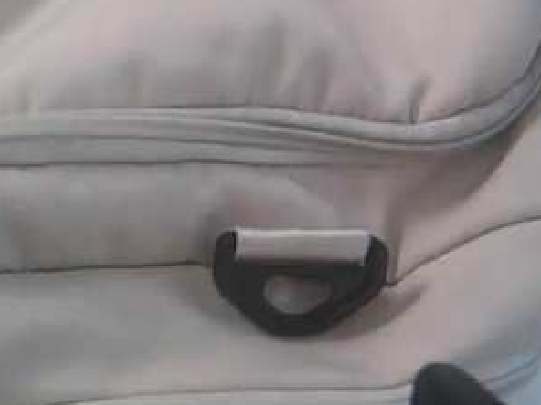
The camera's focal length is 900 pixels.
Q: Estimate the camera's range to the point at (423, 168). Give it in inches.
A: approx. 11.0 inches
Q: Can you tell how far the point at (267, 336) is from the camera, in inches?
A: approx. 10.4 inches
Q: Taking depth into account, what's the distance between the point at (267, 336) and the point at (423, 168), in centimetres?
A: approx. 6.9 centimetres
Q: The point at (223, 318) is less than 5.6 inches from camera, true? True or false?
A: false
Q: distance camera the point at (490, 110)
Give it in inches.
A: approx. 10.7 inches
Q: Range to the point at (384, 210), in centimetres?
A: approx. 27.7 centimetres
